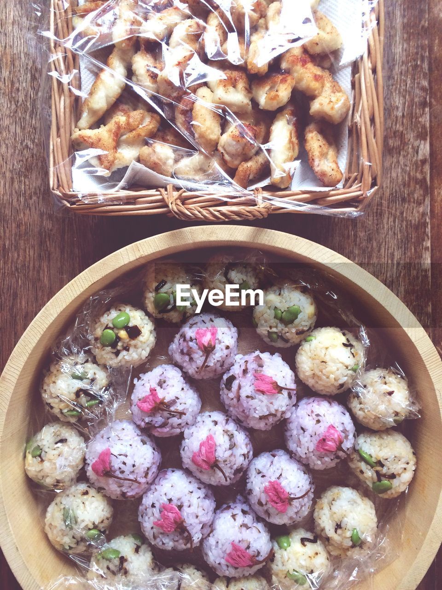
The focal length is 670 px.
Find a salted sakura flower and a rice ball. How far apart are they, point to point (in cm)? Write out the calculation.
Salted sakura flower: pixel (206, 454), depth ≈ 46.3 cm
Rice ball: pixel (176, 511), depth ≈ 46.3 cm
Difference across the image ≈ 4.4 cm
Depth difference = 46.3 - 46.3 = 0.0 cm
Distance = sqrt(difference across the image^2 + depth difference^2) = sqrt(4.4^2 + 0.0^2) = 4.4 cm
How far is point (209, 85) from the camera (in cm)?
46.9
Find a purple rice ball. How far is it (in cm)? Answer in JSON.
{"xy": [122, 461], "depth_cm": 46.7}
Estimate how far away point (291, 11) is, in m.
0.461
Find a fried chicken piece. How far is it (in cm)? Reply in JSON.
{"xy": [106, 87], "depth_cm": 46.7}
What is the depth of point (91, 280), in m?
0.467
